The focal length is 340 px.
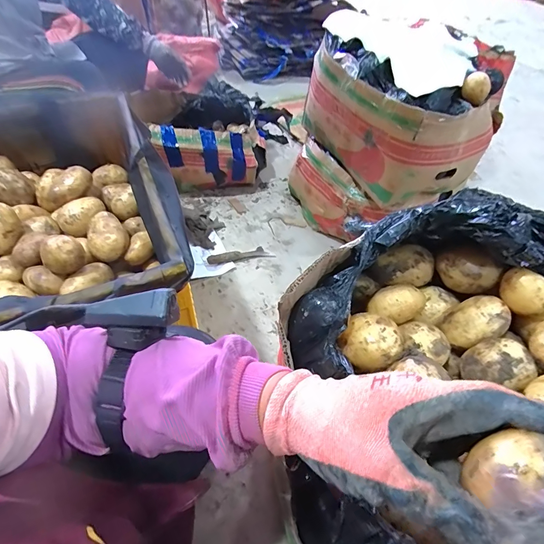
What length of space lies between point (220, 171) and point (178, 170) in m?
0.144

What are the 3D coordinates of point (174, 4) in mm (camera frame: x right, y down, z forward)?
(-479, -1301, 1658)

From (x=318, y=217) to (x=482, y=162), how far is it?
906 millimetres

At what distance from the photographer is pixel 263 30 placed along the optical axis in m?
1.885

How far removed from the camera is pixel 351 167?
94.9 centimetres

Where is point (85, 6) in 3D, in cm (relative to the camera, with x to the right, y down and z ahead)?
(-59.2, -84.2, 107.4)

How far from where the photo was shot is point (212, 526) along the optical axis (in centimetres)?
64.0

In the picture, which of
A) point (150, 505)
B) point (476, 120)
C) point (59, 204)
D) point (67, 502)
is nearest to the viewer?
point (67, 502)

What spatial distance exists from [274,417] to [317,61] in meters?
0.957

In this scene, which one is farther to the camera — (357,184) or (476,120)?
(357,184)

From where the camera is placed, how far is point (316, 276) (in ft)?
1.290

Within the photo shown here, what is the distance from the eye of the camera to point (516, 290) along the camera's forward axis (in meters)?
0.415

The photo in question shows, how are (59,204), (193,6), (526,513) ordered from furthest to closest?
(193,6) > (59,204) > (526,513)

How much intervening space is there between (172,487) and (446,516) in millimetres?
288

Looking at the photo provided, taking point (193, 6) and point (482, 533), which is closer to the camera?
point (482, 533)

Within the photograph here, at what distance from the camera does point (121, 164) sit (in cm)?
87.2

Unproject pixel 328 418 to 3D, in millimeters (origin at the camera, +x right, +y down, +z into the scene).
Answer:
(33, 86, 198)

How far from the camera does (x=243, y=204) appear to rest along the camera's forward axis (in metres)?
1.262

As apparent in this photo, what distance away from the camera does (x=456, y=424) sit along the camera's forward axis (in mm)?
184

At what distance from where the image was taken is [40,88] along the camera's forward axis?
825 mm

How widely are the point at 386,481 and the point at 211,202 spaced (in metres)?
1.156

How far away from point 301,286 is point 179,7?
6.185ft
